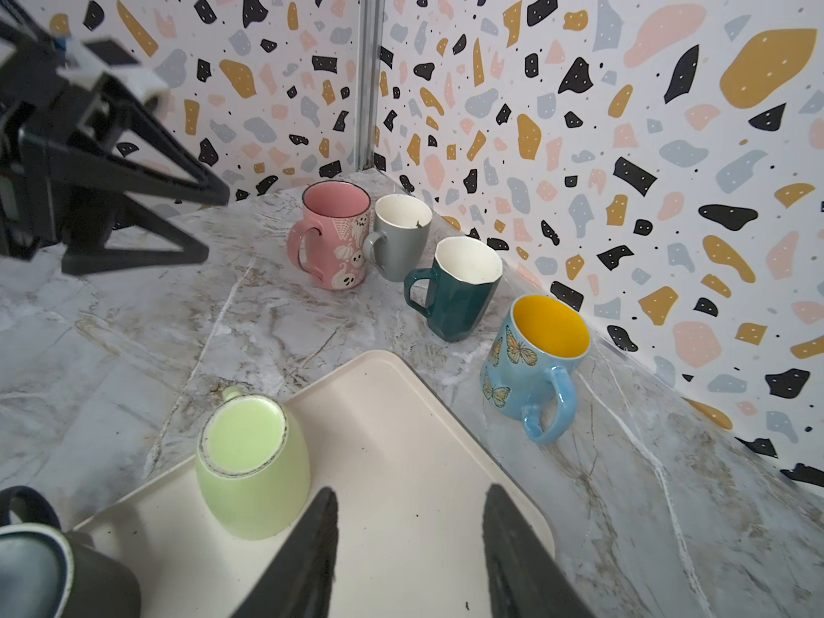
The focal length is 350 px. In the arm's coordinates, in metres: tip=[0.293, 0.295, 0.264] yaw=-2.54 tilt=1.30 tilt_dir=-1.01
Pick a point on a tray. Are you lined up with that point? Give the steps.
Tray: at (404, 464)
Going straight down, the gripper lands: below the image
Gap right in the image ≈ 0.032 m
Gap up in the image ≈ 0.120 m
Image right, in the arm's axes = (cos(yaw), sin(yaw)) = (cos(-2.54), sin(-2.54)) = (-0.824, -0.566)
Image up, in the arm's axes = (-sin(yaw), cos(yaw)) = (0.566, -0.824)
Move = gap right · image right + gap up · image up = 0.032 · (-0.824, -0.566) + 0.120 · (0.566, -0.824) = (0.042, -0.117) m
New position = tip + move = (0.293, 0.295) + (0.042, -0.117) = (0.335, 0.178) m
Length of the move = √(0.042² + (-0.117)²) = 0.124 m
Lined up (within 0.02 m)? 0.124 ≥ 0.02, so no
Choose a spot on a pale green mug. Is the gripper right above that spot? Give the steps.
Pale green mug: at (252, 456)
Going straight down, the gripper lands: below the image
Gap right in the image ≈ -0.085 m
Gap up in the image ≈ 0.073 m
Image right, in the arm's axes = (cos(yaw), sin(yaw)) = (cos(-2.54), sin(-2.54)) = (-0.824, -0.566)
Image up, in the arm's axes = (-sin(yaw), cos(yaw)) = (0.566, -0.824)
Move = gap right · image right + gap up · image up = -0.085 · (-0.824, -0.566) + 0.073 · (0.566, -0.824) = (0.111, -0.012) m
New position = tip + move = (0.293, 0.295) + (0.111, -0.012) = (0.404, 0.283) m
Length of the move = √(0.111² + (-0.012)²) = 0.112 m
Lined up (within 0.02 m)? 0.112 ≥ 0.02, so no
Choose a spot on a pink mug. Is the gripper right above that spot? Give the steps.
Pink mug: at (335, 226)
Going straight down, the gripper lands: below the image
Gap right in the image ≈ -0.070 m
Gap up in the image ≈ 0.334 m
Image right, in the arm's axes = (cos(yaw), sin(yaw)) = (cos(-2.54), sin(-2.54)) = (-0.824, -0.566)
Image up, in the arm's axes = (-sin(yaw), cos(yaw)) = (0.566, -0.824)
Move = gap right · image right + gap up · image up = -0.070 · (-0.824, -0.566) + 0.334 · (0.566, -0.824) = (0.247, -0.236) m
New position = tip + move = (0.293, 0.295) + (0.247, -0.236) = (0.540, 0.059) m
Length of the move = √(0.247² + (-0.236)²) = 0.342 m
Lined up (within 0.02 m)? 0.342 ≥ 0.02, so no
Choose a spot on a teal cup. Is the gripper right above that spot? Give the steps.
Teal cup: at (448, 299)
Going straight down, the gripper lands: below the image
Gap right in the image ≈ 0.072 m
Gap up in the image ≈ 0.271 m
Image right, in the arm's axes = (cos(yaw), sin(yaw)) = (cos(-2.54), sin(-2.54)) = (-0.824, -0.566)
Image up, in the arm's axes = (-sin(yaw), cos(yaw)) = (0.566, -0.824)
Move = gap right · image right + gap up · image up = 0.072 · (-0.824, -0.566) + 0.271 · (0.566, -0.824) = (0.094, -0.264) m
New position = tip + move = (0.293, 0.295) + (0.094, -0.264) = (0.387, 0.031) m
Length of the move = √(0.094² + (-0.264)²) = 0.280 m
Lined up (within 0.02 m)? 0.280 ≥ 0.02, so no
